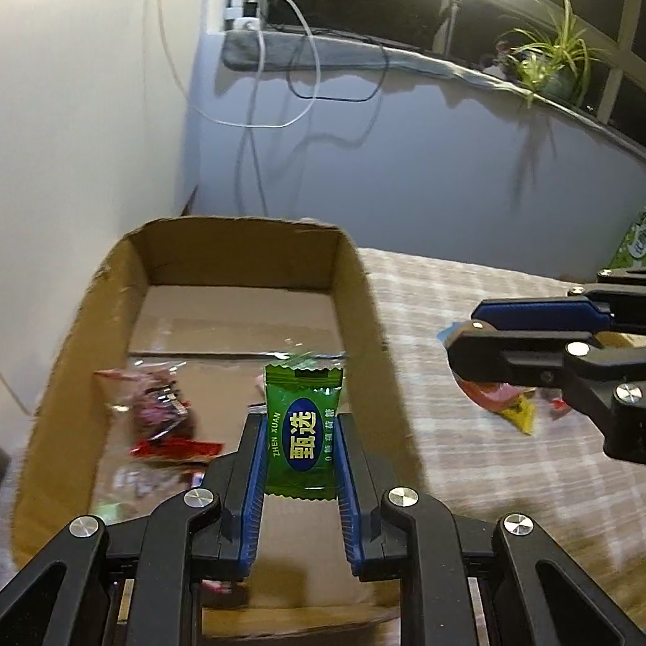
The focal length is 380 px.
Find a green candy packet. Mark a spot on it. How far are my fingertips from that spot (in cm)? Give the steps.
Where the fingertips would meet: at (299, 426), depth ≈ 13.1 cm
Green candy packet: at (303, 436), depth ≈ 11.7 cm
Forward = object depth - fingertip depth = 11.7 - 13.1 = -1.4 cm
Right of the fingertips ≈ 0.1 cm
Down from the fingertips ≈ 0.0 cm
Distance = √(forward² + right² + down²) = √((-1.4)² + 0.1² + 0.0²) = 1.4 cm
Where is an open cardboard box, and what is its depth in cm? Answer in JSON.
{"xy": [368, 315], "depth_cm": 23.0}
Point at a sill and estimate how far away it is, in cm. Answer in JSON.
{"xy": [287, 51], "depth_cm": 54.5}
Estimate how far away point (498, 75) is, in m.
0.669
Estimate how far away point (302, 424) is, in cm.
11.7
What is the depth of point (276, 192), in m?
0.761
